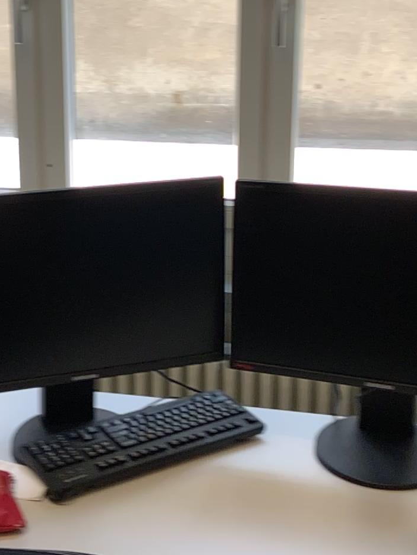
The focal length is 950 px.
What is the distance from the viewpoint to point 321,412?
2345 millimetres

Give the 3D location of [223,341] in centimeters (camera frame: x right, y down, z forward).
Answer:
(3, 12, 181)

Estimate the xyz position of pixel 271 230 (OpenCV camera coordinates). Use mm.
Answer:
(115, -86, 1729)

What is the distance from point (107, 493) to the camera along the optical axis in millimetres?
1681

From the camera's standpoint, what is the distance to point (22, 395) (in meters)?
2.10

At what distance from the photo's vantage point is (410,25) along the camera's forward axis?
417 cm

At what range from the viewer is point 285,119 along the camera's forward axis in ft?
8.23

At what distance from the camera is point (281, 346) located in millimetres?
1778

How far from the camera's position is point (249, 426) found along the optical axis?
190 cm

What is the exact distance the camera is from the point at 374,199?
1659 millimetres

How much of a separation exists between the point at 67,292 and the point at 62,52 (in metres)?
1.04

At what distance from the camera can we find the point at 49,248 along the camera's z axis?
1.66 meters

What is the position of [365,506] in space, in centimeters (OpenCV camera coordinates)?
(27, 39, 167)
